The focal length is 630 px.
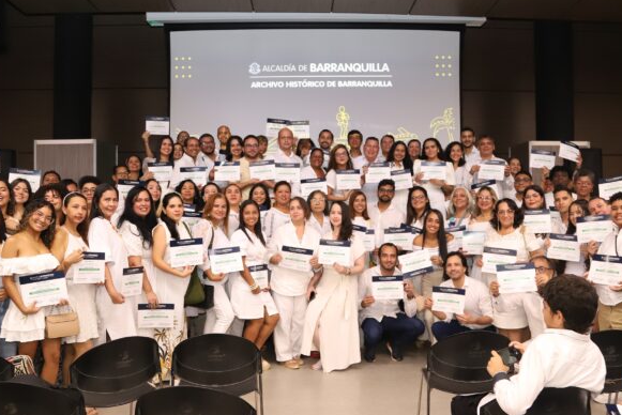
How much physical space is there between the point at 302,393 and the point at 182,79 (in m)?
6.10

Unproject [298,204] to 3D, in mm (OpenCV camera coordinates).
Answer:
(-121, -26, 5871)

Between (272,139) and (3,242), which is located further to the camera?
(272,139)

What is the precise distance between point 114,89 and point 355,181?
232 inches

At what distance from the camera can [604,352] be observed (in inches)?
148

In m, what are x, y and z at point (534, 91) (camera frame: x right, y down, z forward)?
(3.90, -2.02, 10.87)

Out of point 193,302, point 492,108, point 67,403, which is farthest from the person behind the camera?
point 492,108

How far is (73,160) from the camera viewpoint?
29.5 feet

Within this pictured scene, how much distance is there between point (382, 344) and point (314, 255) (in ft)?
4.86

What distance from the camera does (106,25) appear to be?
35.1 feet

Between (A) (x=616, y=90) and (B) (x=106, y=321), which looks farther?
(A) (x=616, y=90)

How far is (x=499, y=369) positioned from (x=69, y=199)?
3.32m

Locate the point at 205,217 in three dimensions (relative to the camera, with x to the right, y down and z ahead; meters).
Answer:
(-0.98, 0.09, 5.79)

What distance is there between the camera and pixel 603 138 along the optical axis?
1115cm

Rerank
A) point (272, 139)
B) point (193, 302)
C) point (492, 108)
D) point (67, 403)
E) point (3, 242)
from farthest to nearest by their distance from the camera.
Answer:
point (492, 108), point (272, 139), point (193, 302), point (3, 242), point (67, 403)

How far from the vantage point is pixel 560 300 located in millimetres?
2598

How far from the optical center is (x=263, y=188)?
669 cm

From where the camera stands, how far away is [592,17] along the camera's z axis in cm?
960

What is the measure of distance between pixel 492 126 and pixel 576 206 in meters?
5.49

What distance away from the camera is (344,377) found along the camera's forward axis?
5487 millimetres

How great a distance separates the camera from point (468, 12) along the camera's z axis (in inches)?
373

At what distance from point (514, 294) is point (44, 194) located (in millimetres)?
3951
